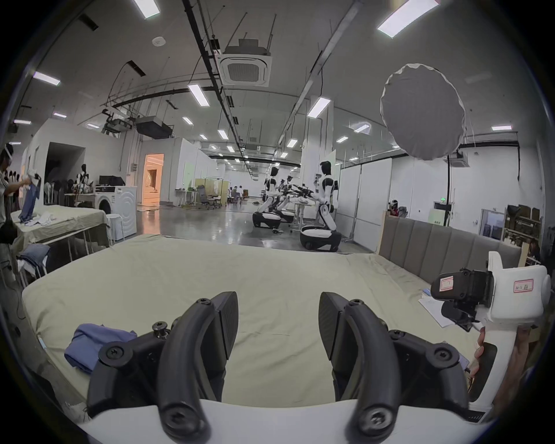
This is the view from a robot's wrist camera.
> Depth of point x=406, y=150 from the viewer?
1) 72 cm
2) 108 cm
2
> Check whether point x=374, y=109 lies at a greater depth than point x=283, y=112.
1) Yes
2) No
2
> How much distance separates the camera from point x=339, y=266?
1) 48 cm
2) 95 cm
3) 24 cm
2
> Point x=327, y=95 is how far from point x=374, y=109?
1) 131 cm
2) 214 cm
3) 81 cm
4) 50 cm
2
> Measure how far point x=303, y=171 and point x=262, y=172 are from each other.
1) 513 cm
2) 1000 cm
3) 263 cm
3
> How far would I have to move to get from point x=283, y=112 to point x=339, y=266 in a straight line?
1) 505 cm
2) 770 cm
2
> Determine whether point x=303, y=171 is located at a distance greater than 1200 cm from the camera.
1) No
2) Yes
1
> Can you see whether point x=262, y=172 or point x=327, y=95 is farther from the camera?
1) point x=262, y=172
2) point x=327, y=95
1
